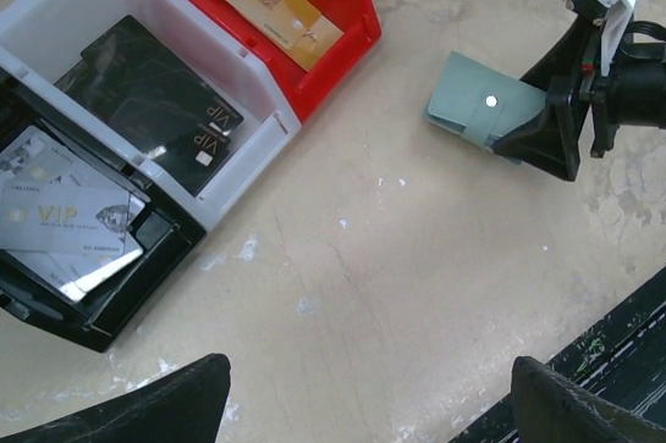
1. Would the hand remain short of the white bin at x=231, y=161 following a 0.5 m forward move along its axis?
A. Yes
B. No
B.
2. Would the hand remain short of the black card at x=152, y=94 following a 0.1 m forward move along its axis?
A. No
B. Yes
B.
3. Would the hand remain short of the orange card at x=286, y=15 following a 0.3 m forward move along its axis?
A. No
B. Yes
B.
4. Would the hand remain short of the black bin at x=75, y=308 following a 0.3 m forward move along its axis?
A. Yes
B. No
B.
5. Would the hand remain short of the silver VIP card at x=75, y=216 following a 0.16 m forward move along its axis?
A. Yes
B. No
A.
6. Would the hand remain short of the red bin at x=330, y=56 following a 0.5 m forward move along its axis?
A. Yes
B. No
B.
